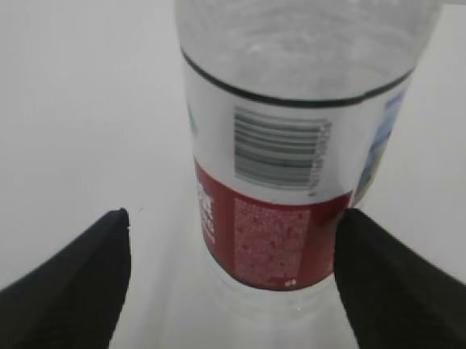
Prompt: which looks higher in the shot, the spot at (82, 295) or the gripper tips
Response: the gripper tips

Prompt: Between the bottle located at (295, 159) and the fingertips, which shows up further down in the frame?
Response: the fingertips

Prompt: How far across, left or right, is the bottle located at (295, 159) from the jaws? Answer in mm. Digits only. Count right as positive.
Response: +16

